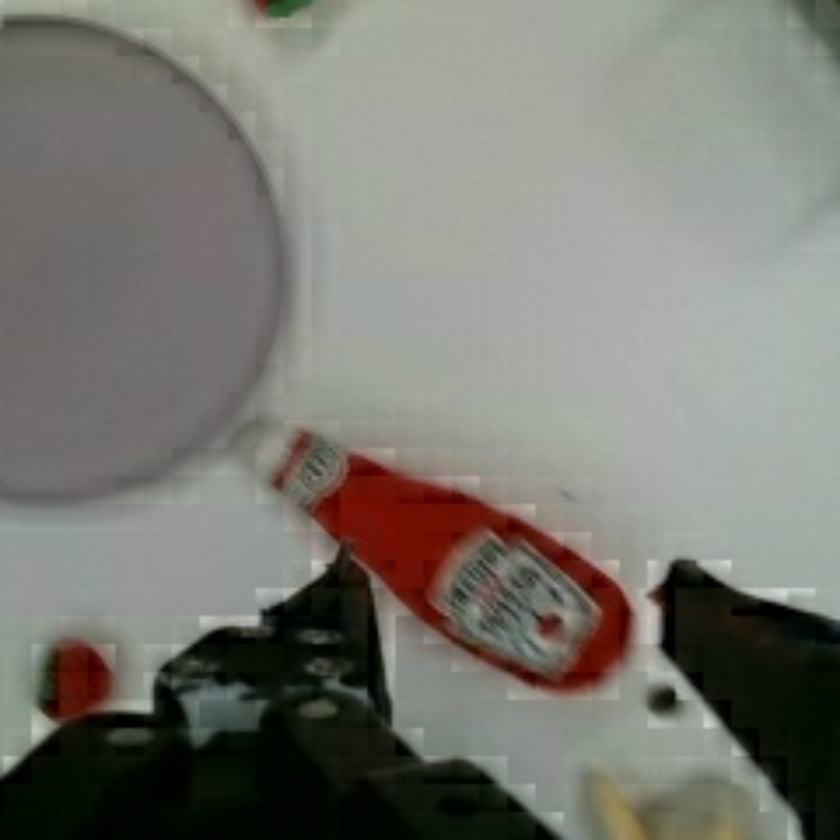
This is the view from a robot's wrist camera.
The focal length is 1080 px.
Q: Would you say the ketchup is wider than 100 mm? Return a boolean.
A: False
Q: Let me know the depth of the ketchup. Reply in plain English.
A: The range from the camera to the ketchup is 497 mm.
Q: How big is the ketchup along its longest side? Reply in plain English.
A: The maximum extent of the ketchup is roughly 183 mm.
